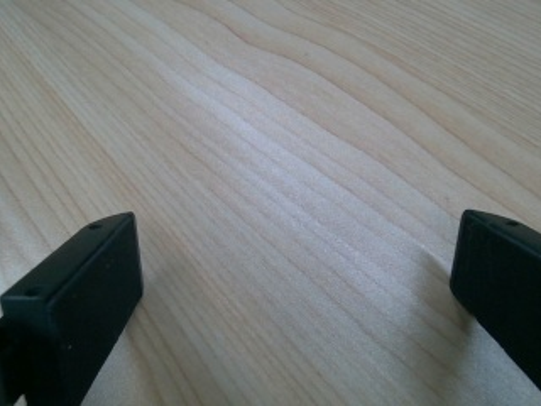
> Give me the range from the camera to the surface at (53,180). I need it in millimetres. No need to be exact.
115 mm
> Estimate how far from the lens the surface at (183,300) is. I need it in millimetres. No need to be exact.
98 mm
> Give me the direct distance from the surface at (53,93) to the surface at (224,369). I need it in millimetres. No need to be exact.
114 mm
